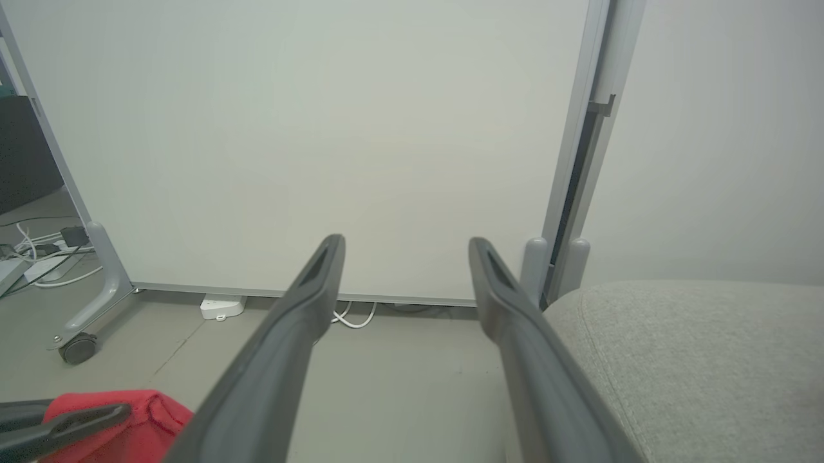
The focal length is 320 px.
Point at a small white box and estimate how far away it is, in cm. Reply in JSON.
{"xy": [221, 306], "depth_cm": 75.6}
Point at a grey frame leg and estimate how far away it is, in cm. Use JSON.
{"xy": [118, 288], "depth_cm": 73.0}
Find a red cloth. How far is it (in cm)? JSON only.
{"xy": [138, 439], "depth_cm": 16.2}
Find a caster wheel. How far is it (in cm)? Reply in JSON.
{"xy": [78, 349], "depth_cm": 62.8}
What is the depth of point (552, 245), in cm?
62.1
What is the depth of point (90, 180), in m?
0.629
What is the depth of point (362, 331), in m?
0.722
